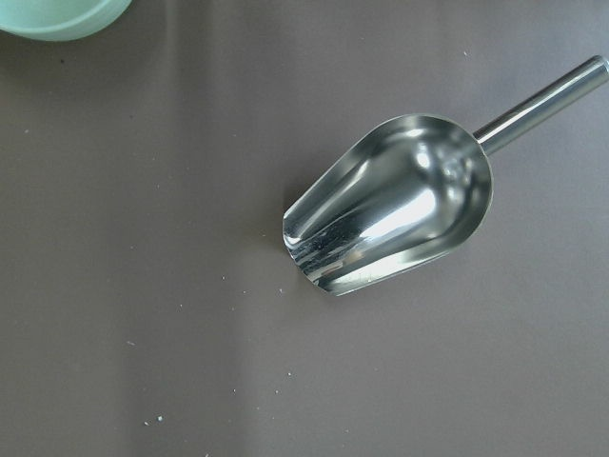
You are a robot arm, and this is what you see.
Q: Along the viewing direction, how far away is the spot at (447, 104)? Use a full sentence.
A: Looking through the camera, the spot at (447, 104) is about 33.0 cm away.
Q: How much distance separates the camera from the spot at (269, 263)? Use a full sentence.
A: The spot at (269, 263) has a depth from the camera of 32.9 cm.
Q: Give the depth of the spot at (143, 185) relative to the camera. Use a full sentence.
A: The camera's distance to the spot at (143, 185) comes out to 32.7 cm.
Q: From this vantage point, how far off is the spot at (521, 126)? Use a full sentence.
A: The distance between the lens and the spot at (521, 126) is 31.2 cm.
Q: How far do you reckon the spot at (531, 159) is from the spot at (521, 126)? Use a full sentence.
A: Taking depth into account, the spot at (531, 159) and the spot at (521, 126) are 3.3 cm apart.
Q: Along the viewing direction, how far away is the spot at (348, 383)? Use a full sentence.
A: In camera coordinates, the spot at (348, 383) has a depth of 33.2 cm.
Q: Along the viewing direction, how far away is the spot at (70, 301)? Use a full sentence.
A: The distance between the lens and the spot at (70, 301) is 32.7 cm.
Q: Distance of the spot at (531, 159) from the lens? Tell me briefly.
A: The spot at (531, 159) sits 33.1 cm from the camera.
